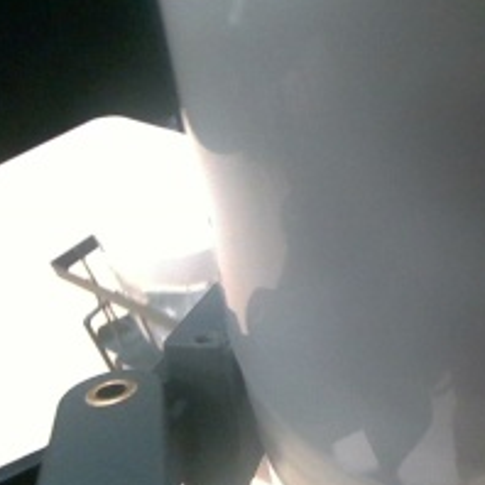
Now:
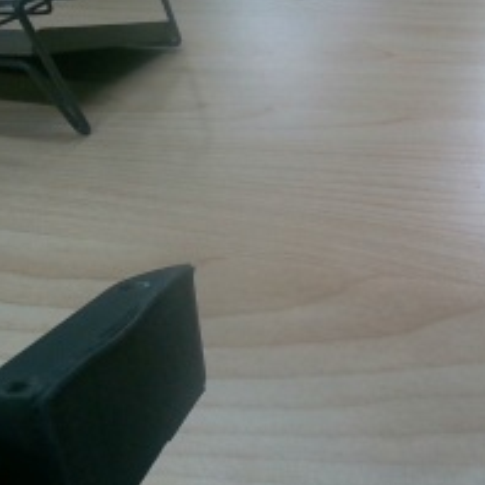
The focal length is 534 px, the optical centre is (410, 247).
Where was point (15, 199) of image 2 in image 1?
out of view
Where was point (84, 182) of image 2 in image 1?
out of view
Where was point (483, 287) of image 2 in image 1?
out of view
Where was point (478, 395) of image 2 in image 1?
out of view
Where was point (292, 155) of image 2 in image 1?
out of view
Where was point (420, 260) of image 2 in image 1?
out of view
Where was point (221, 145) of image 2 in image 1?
out of view
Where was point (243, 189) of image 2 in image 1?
out of view
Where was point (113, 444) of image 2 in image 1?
on the gripper
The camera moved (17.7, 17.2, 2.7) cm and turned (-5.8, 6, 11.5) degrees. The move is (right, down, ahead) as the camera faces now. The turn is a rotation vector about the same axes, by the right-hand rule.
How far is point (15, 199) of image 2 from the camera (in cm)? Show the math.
Match in image 1: out of view, so can't triangulate
Depth by eye ≈ 20.6 cm
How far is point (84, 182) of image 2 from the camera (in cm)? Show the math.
Match in image 1: out of view, so can't triangulate
Depth by eye ≈ 21.2 cm
